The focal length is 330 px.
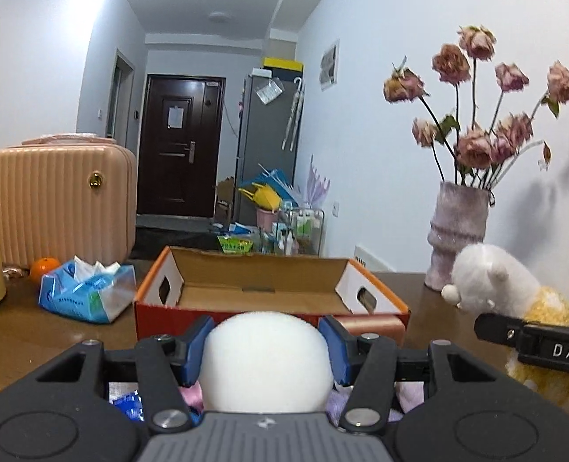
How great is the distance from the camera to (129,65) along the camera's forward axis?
326.5 centimetres

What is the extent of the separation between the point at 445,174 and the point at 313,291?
2.326 feet

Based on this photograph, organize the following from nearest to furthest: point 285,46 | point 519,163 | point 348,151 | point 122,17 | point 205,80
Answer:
point 519,163, point 348,151, point 122,17, point 285,46, point 205,80

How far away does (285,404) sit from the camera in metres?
0.092

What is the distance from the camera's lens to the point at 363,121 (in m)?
1.669

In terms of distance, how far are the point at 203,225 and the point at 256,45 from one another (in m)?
2.619

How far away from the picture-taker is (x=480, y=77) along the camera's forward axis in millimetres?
786

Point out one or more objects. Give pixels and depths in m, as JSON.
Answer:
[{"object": "open cardboard box", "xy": [269, 296], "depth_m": 0.550}, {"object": "white foam ball", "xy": [267, 366], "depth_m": 0.101}]

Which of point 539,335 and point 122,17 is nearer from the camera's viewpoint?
point 539,335

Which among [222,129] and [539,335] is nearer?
[539,335]

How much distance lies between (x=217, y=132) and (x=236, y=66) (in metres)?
1.012

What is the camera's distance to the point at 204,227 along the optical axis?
422.0 centimetres

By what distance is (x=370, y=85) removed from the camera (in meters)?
1.576

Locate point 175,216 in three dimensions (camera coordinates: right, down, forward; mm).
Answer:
(-1582, -218, 4613)

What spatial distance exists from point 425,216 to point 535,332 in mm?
1062

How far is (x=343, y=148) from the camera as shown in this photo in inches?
76.43

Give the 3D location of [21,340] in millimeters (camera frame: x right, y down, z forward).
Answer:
(-323, 133, 293)

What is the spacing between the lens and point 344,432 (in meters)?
0.055
